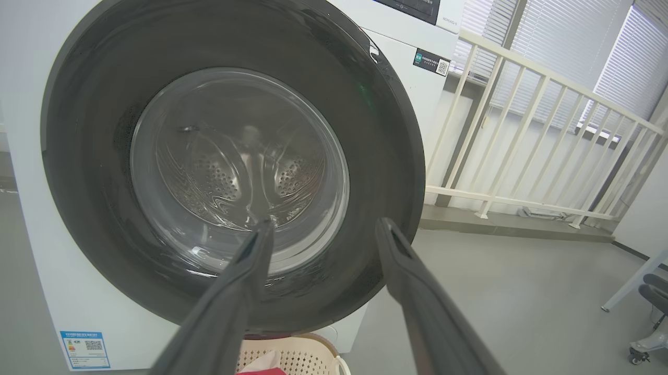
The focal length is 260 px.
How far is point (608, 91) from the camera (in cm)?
171.7
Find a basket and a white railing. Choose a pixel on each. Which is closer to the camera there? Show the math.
Basket: pixel (309, 355), depth: about 52.2 cm
White railing: pixel (564, 167), depth: about 180.2 cm
Comparison: 52.2 < 180.2
Closer: basket
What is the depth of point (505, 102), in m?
1.539
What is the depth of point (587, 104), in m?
1.689
